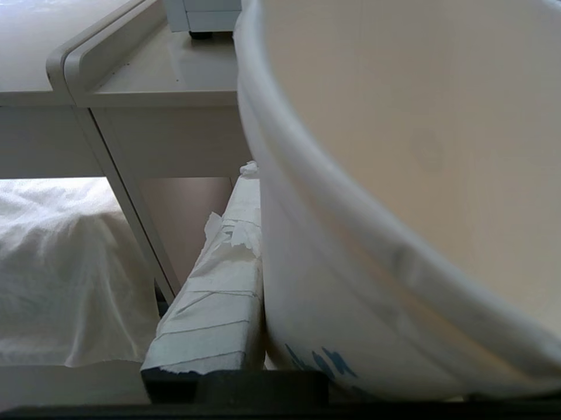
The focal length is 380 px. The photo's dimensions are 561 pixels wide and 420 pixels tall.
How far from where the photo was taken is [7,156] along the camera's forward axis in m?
0.42

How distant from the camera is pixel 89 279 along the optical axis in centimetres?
68.1

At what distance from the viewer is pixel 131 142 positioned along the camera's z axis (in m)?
0.40

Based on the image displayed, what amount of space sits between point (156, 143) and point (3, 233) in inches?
18.61

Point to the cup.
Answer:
[469, 175]

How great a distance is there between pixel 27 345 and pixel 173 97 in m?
0.62

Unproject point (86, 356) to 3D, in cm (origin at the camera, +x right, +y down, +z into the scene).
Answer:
(-34.3, 26.1, 71.0)

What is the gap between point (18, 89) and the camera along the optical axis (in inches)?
14.58

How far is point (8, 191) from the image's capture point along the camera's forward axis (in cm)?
74.4

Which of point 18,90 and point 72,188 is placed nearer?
point 18,90

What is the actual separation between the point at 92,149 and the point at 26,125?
59 millimetres

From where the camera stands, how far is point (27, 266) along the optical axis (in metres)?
0.69

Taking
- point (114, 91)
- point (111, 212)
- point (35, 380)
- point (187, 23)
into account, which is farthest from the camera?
point (35, 380)

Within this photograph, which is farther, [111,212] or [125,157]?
[111,212]

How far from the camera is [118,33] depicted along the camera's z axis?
413 millimetres

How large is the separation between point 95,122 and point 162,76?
0.08 m

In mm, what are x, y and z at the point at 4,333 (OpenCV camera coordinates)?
(-500, 226, 742)

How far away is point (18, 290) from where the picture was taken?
28.12 inches
